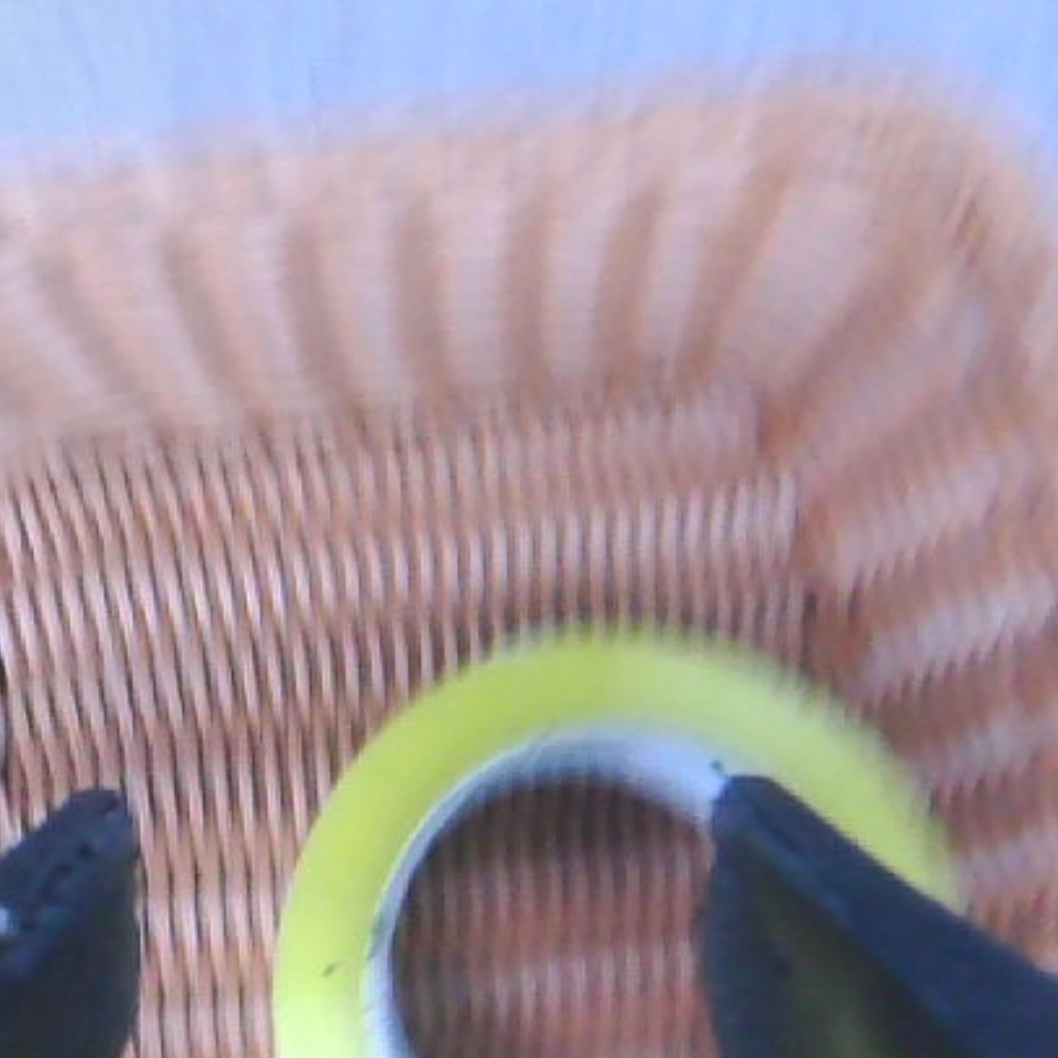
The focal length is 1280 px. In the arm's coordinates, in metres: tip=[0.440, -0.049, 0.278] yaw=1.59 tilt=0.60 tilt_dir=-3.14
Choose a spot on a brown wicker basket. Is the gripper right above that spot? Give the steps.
Brown wicker basket: at (118, 474)
Going straight down, the gripper lands at: (385, 917)
Offset right in the picture ~ -0.059 m
Offset up in the picture ~ 0.088 m
Picture right, in the arm's axes = (cos(yaw), sin(yaw)) = (cos(1.59), sin(1.59)) = (-0.019, 1.000)
Picture up, in the arm's axes = (-sin(yaw), cos(yaw)) = (-1.000, -0.019)
Move = offset right * picture right + offset up * picture up = -0.059 * (-0.019, 1.000) + 0.088 * (-1.000, -0.019) = (-0.087, -0.061) m
New position = tip + move = (0.440, -0.049) + (-0.087, -0.061) = (0.353, -0.110) m
Length of the move = sqrt((-0.087)**2 + (-0.061)**2) = 0.106 m
Lined up (within 0.02 m)? 0.106 >= 0.02, so no
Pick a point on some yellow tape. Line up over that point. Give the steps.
Yellow tape: at (713, 695)
Going straight down, the gripper lands at: (385, 917)
Offset right in the picture ~ 0.056 m
Offset up in the picture ~ 0.038 m
Picture right, in the arm's axes = (cos(yaw), sin(yaw)) = (cos(1.59), sin(1.59)) = (-0.019, 1.000)
Picture up, in the arm's axes = (-sin(yaw), cos(yaw)) = (-1.000, -0.019)
Move = offset right * picture right + offset up * picture up = 0.056 * (-0.019, 1.000) + 0.038 * (-1.000, -0.019) = (-0.039, 0.055) m
New position = tip + move = (0.440, -0.049) + (-0.039, 0.055) = (0.401, 0.006) m
Length of the move = sqrt((-0.039)**2 + 0.055**2) = 0.067 m
Already lined up (within 0.02 m)? 0.067 >= 0.02, so no
